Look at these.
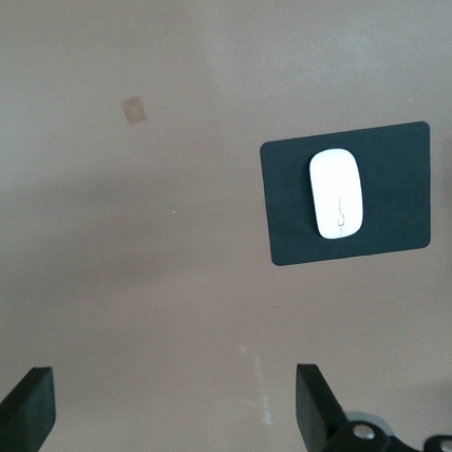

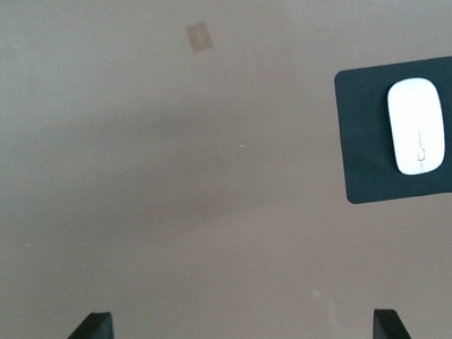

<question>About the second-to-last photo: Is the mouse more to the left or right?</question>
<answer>right</answer>
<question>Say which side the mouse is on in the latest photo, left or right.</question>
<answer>right</answer>
